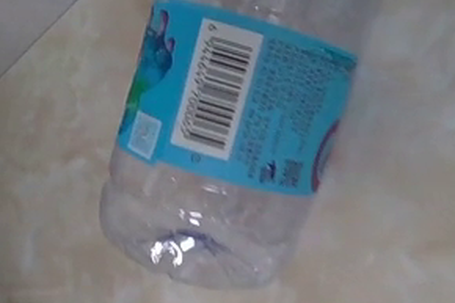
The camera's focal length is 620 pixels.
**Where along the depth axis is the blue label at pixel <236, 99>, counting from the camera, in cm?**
18

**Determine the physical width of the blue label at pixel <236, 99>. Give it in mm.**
46

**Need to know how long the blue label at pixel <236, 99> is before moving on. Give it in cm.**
7

